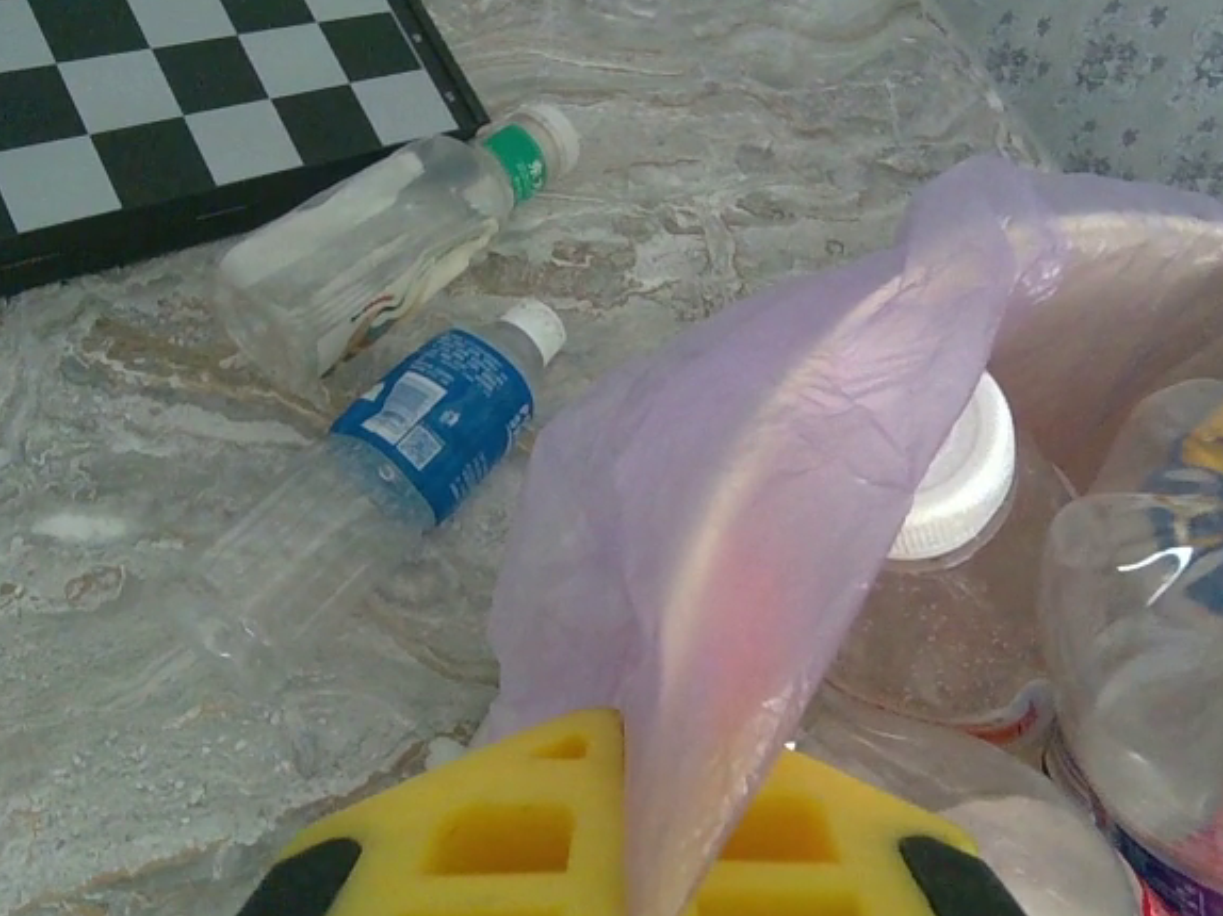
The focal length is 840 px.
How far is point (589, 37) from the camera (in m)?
0.53
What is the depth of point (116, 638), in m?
0.33
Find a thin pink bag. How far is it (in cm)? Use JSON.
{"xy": [714, 505], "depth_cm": 7.8}
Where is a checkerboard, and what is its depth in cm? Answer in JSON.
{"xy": [141, 90], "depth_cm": 37.7}
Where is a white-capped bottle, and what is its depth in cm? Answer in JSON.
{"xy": [339, 267], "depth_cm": 34.9}
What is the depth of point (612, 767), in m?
0.07
